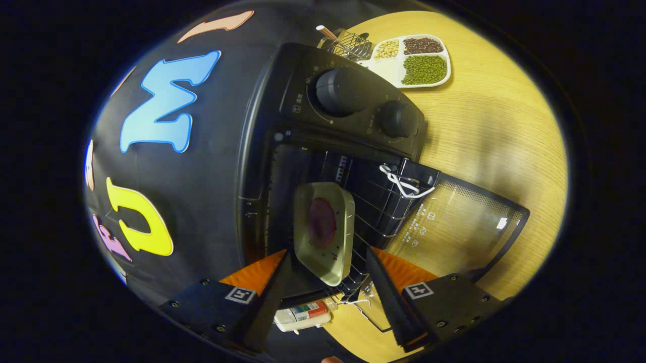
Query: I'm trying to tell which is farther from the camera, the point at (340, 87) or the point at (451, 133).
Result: The point at (451, 133)
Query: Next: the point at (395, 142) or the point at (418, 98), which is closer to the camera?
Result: The point at (395, 142)
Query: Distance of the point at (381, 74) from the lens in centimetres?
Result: 19.7 cm
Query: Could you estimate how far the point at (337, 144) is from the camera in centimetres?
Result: 10.9 cm
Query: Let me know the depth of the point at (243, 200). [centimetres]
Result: 9.4 cm
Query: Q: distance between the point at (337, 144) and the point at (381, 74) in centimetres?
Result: 21.6 cm
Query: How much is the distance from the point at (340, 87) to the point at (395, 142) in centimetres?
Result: 8.4 cm
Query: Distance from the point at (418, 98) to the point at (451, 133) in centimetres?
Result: 7.8 cm
